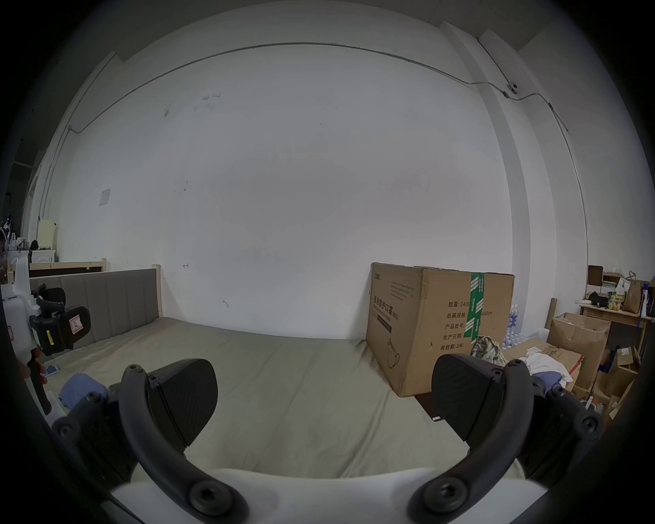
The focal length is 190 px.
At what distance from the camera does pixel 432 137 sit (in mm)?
1178

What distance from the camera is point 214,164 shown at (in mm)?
1110

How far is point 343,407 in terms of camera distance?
1.779 feet

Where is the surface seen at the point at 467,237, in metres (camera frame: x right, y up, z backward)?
(1.062, 0.193, -1.214)

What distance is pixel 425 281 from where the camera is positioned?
0.581 meters

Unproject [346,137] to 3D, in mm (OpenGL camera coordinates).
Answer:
(131, 855, -1151)

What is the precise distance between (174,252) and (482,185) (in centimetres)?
248.3

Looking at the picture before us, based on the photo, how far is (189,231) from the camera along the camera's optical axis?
3.657ft

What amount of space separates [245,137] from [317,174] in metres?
0.617

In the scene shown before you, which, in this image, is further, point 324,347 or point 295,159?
point 295,159

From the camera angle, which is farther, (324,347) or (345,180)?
(345,180)

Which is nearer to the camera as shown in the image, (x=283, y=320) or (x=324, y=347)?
(x=324, y=347)

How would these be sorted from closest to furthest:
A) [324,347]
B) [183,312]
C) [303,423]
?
[303,423]
[324,347]
[183,312]

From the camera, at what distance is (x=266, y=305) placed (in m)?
1.157

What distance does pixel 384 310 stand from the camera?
90.6 cm

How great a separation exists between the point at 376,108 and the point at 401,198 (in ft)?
2.503

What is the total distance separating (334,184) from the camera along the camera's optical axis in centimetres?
115.7

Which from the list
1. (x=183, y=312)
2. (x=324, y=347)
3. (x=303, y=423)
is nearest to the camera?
(x=303, y=423)

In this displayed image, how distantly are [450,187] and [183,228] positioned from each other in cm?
196.1

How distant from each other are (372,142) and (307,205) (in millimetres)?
653

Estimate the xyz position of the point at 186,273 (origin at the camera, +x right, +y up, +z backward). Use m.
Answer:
(-0.980, -0.072, -1.121)

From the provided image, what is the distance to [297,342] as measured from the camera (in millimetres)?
1076

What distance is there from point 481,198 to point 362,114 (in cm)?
116.4
